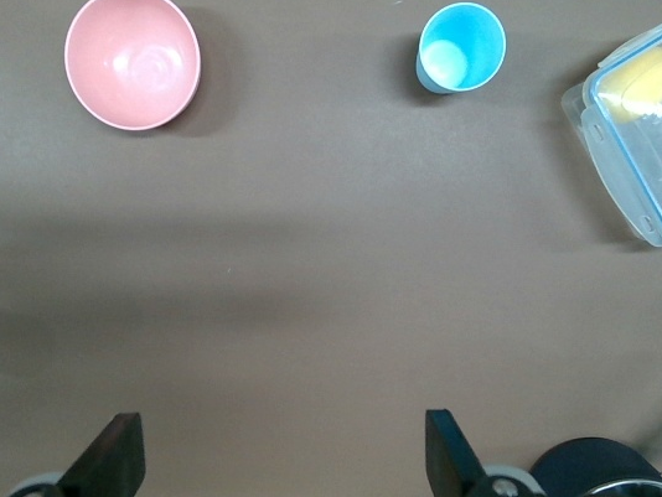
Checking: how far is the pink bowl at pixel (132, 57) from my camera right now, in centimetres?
About 49.0 centimetres
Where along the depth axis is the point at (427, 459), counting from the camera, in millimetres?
About 149 millimetres
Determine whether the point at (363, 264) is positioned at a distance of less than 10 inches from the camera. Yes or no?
No
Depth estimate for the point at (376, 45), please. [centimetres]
About 50.3 centimetres
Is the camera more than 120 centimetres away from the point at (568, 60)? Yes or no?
No
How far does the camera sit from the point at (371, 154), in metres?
About 0.521 metres
